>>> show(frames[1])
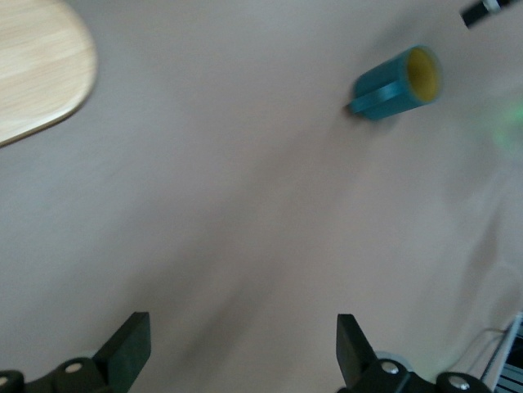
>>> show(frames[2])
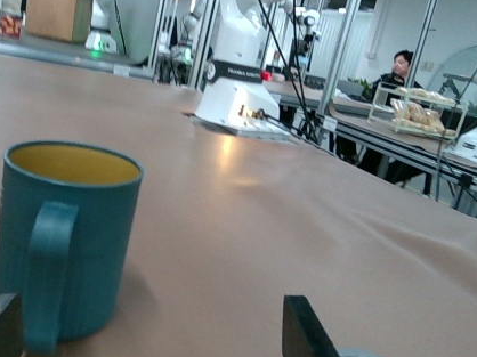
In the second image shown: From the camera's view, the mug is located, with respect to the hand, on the left.
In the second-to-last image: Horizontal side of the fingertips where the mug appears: right
